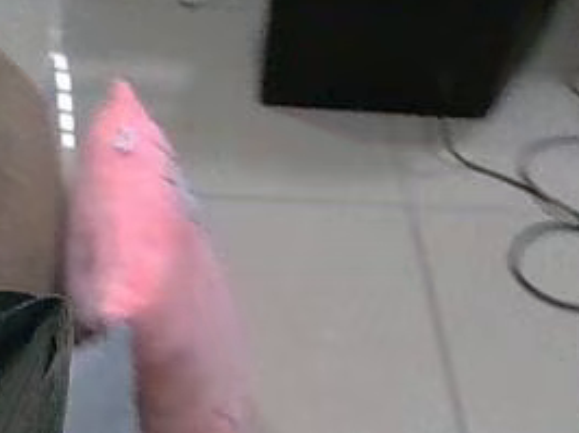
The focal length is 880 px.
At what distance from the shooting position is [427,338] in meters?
1.033

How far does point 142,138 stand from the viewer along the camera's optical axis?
722 millimetres

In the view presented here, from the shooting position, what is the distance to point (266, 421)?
3.055 feet

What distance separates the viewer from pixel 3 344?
0.078 meters

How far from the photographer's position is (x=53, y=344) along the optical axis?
0.313 feet

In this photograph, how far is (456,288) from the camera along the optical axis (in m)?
1.097

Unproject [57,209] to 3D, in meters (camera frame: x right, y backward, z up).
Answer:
(-0.183, -0.690, 0.005)

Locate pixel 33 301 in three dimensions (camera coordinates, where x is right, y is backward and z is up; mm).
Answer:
(-29, -99, -10)

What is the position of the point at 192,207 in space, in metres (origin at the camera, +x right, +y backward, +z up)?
(-0.082, -0.739, 0.006)

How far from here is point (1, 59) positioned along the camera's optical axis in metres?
0.786

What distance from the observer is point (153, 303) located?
0.611m

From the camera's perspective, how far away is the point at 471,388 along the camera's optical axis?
38.88 inches
